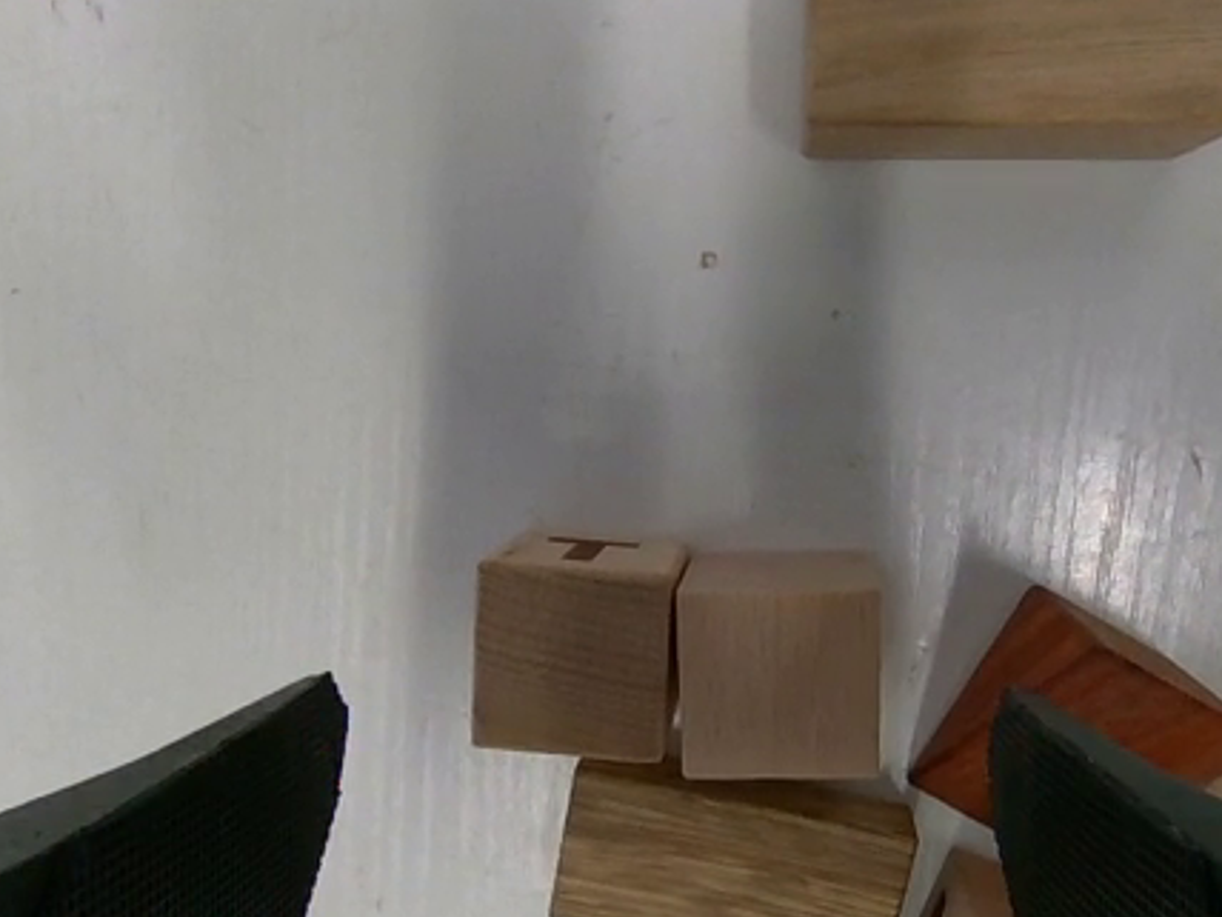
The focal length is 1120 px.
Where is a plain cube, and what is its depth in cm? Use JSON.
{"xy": [572, 624], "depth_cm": 16.7}
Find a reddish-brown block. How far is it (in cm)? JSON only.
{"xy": [1054, 652], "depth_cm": 17.4}
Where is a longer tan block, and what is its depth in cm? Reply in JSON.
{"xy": [997, 24], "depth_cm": 14.6}
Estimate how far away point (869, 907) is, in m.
0.190
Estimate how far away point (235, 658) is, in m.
0.203
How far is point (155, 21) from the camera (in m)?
0.181
